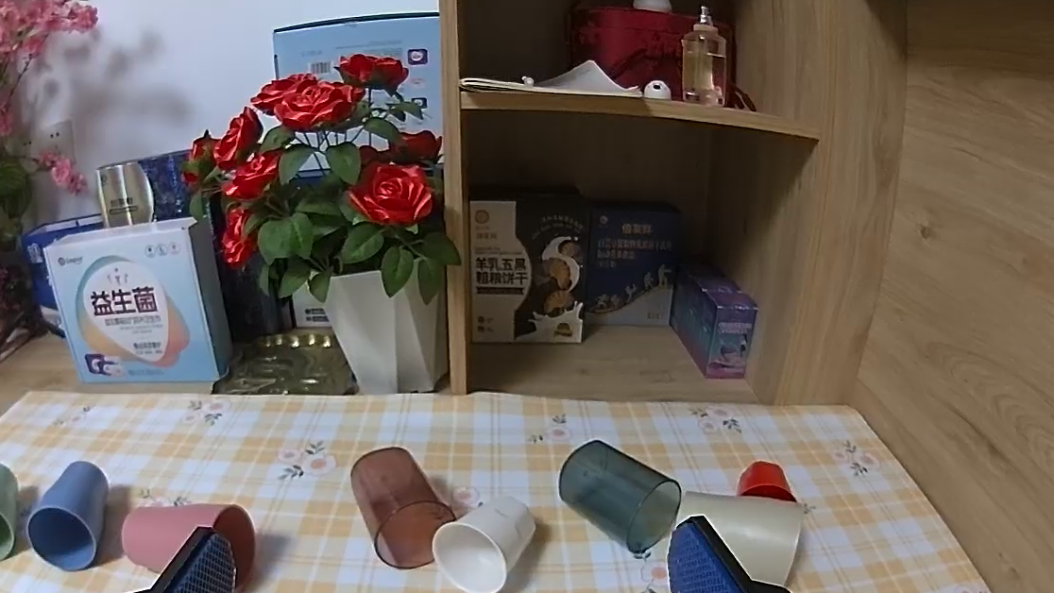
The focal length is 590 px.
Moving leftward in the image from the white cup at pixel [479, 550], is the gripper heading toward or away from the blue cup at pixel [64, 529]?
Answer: toward
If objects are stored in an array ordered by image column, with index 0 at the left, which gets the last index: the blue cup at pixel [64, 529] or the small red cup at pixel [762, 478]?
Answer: the small red cup
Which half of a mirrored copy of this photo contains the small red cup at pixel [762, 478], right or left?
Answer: left
